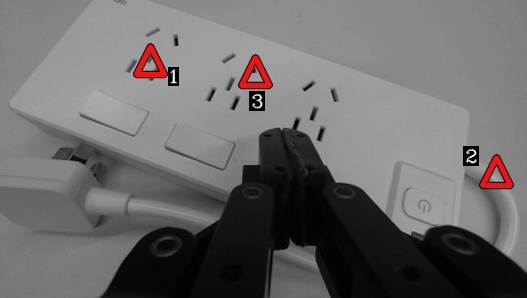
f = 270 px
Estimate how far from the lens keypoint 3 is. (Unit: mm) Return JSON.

{"answer_mm": 143}

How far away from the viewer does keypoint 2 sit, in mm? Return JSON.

{"answer_mm": 158}

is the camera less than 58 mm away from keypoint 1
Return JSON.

{"answer": false}

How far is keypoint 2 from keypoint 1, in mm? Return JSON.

{"answer_mm": 207}

